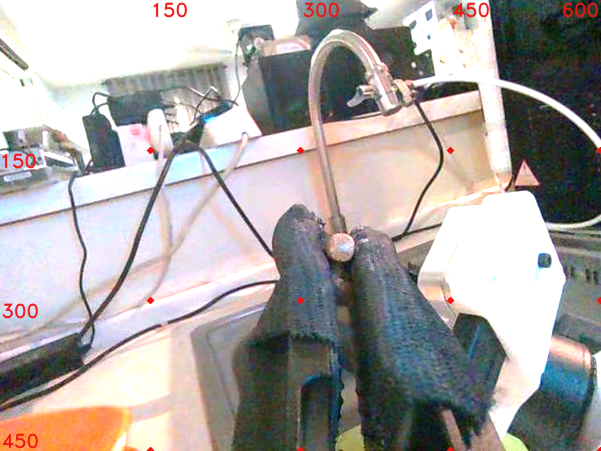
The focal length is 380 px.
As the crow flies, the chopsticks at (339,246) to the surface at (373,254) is 0.3 inches.
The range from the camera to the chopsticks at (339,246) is 3.6 inches.
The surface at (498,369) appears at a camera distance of 4.4 inches.
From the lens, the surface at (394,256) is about 3.5 inches away.
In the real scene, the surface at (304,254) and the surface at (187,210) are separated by 20.1 inches, point to point.
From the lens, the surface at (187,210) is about 22.2 inches away.
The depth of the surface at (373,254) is 3.5 inches.
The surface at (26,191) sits 18.9 inches from the camera.
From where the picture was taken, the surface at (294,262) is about 3.2 inches away.
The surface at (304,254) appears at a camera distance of 3.3 inches.
